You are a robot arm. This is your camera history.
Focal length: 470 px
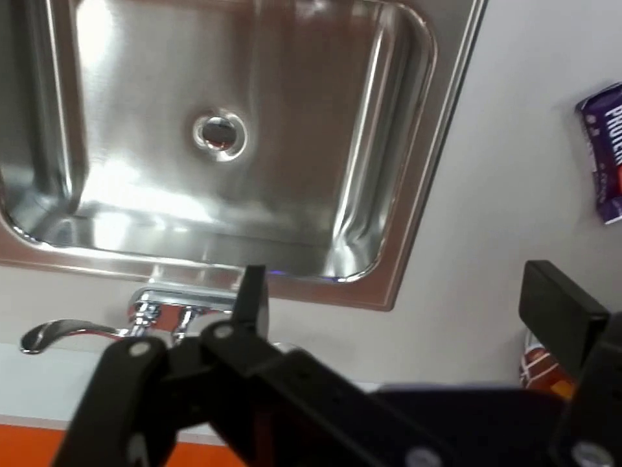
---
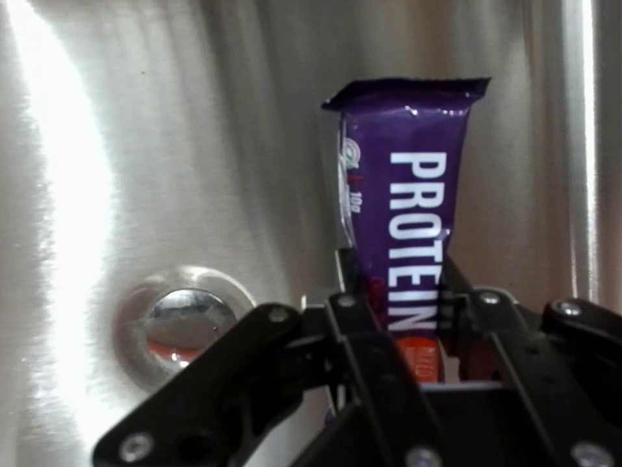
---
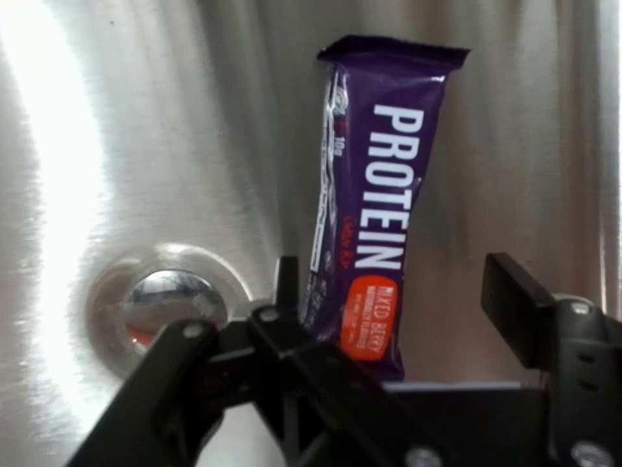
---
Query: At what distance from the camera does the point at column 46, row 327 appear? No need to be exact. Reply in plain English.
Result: I'd estimate 19 cm.
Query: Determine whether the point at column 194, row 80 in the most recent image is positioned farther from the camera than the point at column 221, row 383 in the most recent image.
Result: Yes
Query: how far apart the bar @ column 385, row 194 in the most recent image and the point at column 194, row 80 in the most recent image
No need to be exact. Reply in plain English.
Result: Best guess: 8 cm.
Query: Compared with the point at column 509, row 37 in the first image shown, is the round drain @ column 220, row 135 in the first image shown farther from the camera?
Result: Yes
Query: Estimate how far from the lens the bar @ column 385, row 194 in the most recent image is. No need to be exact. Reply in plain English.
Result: Maybe 16 cm.
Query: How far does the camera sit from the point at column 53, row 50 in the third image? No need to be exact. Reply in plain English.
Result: About 16 cm from the camera.
